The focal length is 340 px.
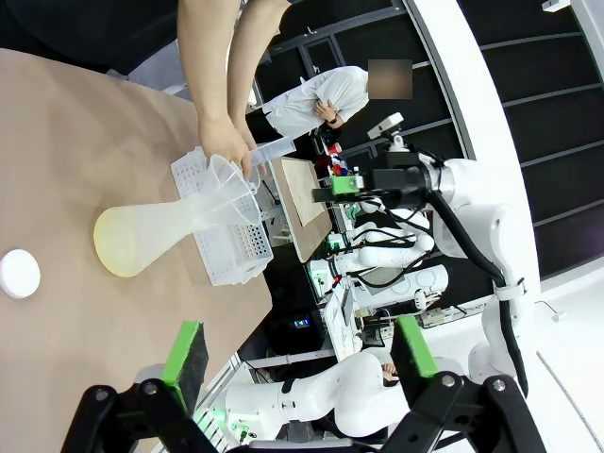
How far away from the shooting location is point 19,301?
0.900ft

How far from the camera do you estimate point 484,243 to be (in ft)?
1.55

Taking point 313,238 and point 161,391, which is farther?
point 313,238

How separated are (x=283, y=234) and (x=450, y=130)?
2990 millimetres

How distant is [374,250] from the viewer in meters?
1.80

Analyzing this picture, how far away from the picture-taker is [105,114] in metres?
0.48

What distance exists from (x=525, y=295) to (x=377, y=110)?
4497 millimetres

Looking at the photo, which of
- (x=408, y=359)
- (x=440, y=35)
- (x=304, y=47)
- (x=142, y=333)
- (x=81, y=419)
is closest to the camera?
(x=81, y=419)

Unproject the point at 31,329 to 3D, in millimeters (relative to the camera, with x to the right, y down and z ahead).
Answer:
(-295, 107, 279)

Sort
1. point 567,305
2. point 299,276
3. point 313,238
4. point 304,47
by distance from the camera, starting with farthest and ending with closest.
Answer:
point 304,47 > point 567,305 > point 313,238 > point 299,276

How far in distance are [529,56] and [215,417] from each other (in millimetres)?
5486

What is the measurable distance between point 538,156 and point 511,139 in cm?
48.9

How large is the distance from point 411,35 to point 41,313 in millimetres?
5420

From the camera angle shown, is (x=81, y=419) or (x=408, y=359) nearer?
(x=81, y=419)

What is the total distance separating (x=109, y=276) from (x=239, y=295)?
38.5cm

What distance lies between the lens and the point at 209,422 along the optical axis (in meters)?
0.71

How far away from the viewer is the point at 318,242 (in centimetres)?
212.5

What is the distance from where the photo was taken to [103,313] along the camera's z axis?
393 millimetres

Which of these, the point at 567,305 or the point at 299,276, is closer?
the point at 299,276

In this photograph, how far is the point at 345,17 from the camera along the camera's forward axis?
451.0cm

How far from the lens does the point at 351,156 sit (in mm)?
4639

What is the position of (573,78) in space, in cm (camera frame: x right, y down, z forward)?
(406.9, -229.3, 353.5)

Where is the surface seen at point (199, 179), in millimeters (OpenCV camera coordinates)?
(-202, -104, 655)
